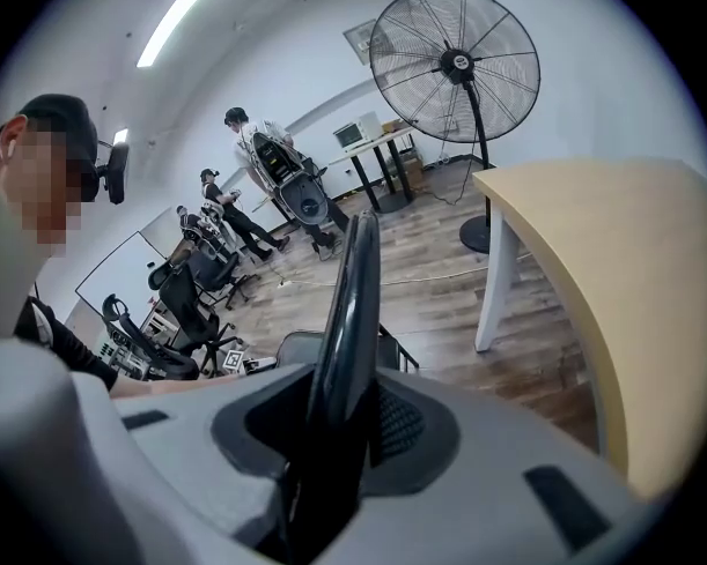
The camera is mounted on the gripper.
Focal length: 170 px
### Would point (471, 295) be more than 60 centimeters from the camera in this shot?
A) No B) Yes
B)

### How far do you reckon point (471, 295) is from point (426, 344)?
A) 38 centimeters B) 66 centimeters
A)

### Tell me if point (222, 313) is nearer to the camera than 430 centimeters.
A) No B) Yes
B)

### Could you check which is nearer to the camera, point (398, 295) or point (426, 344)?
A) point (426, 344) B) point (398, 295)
A)

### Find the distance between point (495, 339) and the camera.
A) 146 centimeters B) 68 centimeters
B)

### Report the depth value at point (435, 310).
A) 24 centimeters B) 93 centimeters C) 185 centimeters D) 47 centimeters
B)

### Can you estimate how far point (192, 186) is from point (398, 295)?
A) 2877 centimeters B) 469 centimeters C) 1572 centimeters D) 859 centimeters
B)

